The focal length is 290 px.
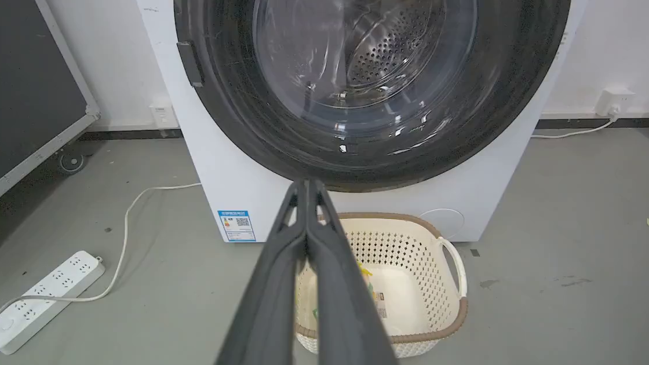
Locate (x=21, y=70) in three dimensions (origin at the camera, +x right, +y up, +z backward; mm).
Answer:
(-883, 325, -734)

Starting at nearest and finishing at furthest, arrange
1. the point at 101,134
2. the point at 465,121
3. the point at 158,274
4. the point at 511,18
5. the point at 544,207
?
1. the point at 511,18
2. the point at 465,121
3. the point at 158,274
4. the point at 544,207
5. the point at 101,134

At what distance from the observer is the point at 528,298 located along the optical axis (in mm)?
598

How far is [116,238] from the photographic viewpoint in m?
0.755

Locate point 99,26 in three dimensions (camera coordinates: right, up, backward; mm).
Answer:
(-748, 520, -863)

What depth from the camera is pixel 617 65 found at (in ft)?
2.995

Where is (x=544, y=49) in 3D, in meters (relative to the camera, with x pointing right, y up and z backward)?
(0.276, 0.166, -0.346)

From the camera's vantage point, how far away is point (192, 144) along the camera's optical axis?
0.499m

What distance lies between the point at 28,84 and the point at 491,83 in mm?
1180

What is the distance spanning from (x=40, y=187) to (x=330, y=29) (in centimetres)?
118.6

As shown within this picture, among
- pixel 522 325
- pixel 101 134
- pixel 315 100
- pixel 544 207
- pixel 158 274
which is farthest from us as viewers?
pixel 101 134

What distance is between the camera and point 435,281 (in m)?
0.536

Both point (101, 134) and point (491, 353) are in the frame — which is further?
point (101, 134)

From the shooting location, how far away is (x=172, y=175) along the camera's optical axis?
959 millimetres

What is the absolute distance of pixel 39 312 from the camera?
0.569 metres

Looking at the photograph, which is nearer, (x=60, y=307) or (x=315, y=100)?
(x=315, y=100)

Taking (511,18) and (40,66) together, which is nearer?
(511,18)

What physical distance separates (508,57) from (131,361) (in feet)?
2.662

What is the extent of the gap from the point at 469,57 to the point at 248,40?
322 mm

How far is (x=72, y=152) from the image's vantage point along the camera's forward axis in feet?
3.199

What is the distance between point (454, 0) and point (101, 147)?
1355 millimetres

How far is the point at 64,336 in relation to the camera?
560 mm

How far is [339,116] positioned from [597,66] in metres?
1.027
